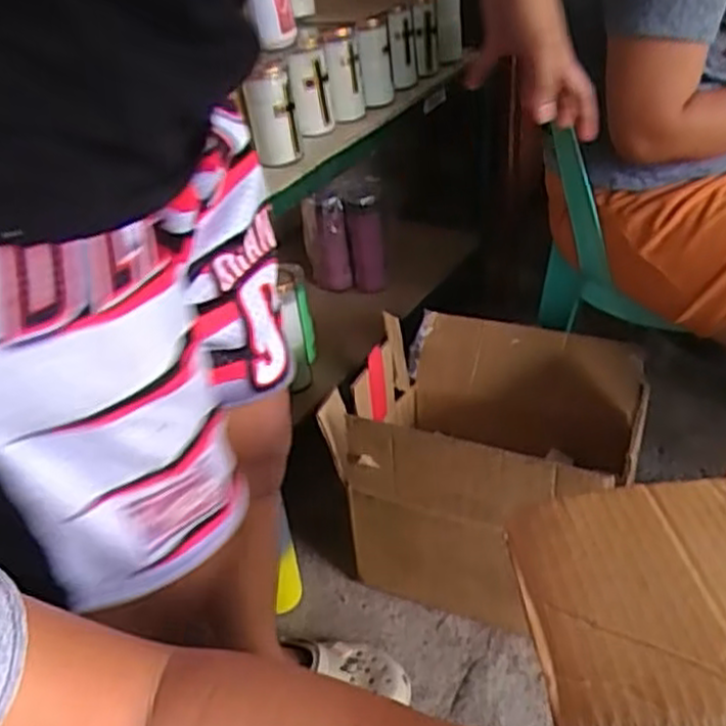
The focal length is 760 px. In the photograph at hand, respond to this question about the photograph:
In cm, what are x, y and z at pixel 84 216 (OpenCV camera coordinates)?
(-13.2, -7.0, 36.2)

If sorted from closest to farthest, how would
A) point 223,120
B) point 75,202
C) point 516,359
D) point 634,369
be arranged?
1. point 75,202
2. point 223,120
3. point 634,369
4. point 516,359

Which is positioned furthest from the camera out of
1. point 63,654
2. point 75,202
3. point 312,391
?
point 312,391

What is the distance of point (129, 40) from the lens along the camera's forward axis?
34.7 centimetres

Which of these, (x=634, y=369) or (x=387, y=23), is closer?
(x=634, y=369)

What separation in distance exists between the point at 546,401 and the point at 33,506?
3.185ft

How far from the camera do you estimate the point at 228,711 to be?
296 millimetres

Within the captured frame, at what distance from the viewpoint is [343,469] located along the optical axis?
3.644 feet

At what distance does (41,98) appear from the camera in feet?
1.105

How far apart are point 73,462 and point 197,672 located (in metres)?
0.151

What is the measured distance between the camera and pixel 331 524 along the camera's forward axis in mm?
1385

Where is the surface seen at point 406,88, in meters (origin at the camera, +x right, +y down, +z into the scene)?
(0.080, -0.506, 1.407)

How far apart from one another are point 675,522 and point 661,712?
12.2 centimetres

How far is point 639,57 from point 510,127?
615mm

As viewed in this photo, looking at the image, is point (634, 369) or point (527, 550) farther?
point (634, 369)

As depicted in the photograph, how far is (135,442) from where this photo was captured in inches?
16.82

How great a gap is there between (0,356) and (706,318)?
2.850 ft

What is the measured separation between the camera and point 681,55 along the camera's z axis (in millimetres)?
877

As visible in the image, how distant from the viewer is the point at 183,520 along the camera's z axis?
0.474 m

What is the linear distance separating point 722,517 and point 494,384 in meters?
0.910

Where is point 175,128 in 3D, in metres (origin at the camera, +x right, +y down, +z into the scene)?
(-0.100, -0.126, 0.408)

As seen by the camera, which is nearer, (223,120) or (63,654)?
(63,654)

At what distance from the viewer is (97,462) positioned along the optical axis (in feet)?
1.385
